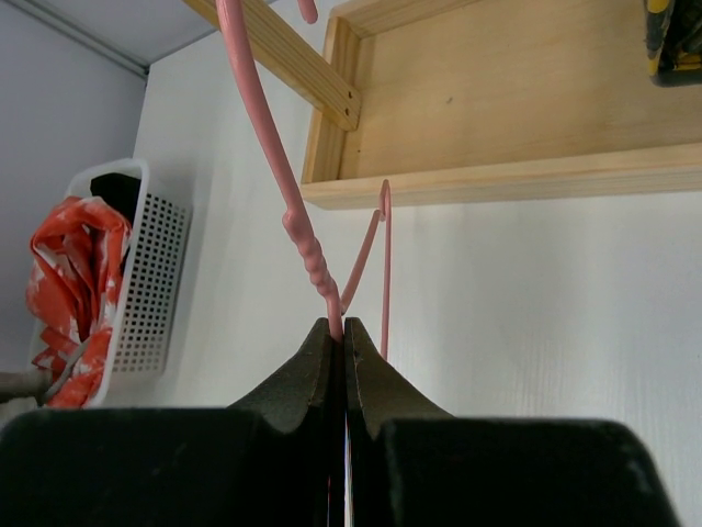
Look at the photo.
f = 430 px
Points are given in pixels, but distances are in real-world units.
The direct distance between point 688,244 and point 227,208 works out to 543 mm.
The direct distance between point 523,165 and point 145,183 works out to 485 mm.
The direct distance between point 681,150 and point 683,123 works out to 63 mm.
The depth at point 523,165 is 341 mm.
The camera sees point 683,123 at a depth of 324 mm.
